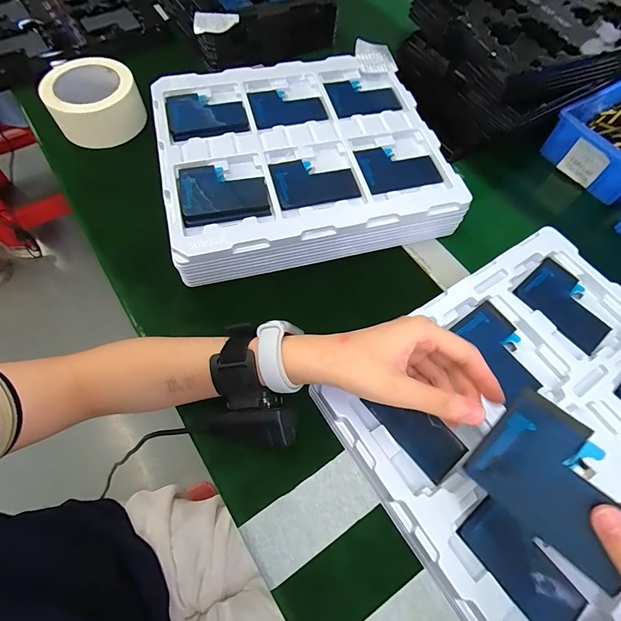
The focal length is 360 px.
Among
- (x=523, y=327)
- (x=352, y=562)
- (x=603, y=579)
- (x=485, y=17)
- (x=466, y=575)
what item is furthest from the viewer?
(x=485, y=17)

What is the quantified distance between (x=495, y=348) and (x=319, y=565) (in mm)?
247

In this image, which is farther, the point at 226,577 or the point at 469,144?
the point at 469,144

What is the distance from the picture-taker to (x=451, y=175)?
16.55 inches

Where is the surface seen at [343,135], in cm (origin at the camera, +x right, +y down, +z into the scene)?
(4.1, -21.5, 44.6)

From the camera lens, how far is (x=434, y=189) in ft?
1.36

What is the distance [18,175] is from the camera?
4.363ft

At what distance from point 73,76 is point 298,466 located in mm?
553

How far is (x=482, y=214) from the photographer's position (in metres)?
0.58

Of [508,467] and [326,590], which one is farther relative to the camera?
[326,590]

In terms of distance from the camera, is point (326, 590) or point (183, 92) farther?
point (183, 92)

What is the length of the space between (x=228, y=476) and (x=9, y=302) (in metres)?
1.34

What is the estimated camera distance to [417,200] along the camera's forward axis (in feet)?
1.31

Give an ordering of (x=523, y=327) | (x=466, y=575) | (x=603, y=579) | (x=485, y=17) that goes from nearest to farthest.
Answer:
1. (x=603, y=579)
2. (x=466, y=575)
3. (x=523, y=327)
4. (x=485, y=17)

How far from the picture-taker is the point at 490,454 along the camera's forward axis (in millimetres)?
226

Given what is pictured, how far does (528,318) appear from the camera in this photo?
0.36 meters

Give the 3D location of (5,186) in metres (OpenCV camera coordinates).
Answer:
(-1.159, -0.469, 1.384)

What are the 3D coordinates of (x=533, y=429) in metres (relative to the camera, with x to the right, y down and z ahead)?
(0.132, 0.071, 0.216)

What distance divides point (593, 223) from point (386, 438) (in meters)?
0.46

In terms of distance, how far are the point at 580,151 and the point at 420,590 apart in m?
0.54

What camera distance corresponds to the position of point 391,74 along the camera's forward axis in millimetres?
507

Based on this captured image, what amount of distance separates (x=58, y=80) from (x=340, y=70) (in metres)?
0.36

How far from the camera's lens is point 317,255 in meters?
0.41
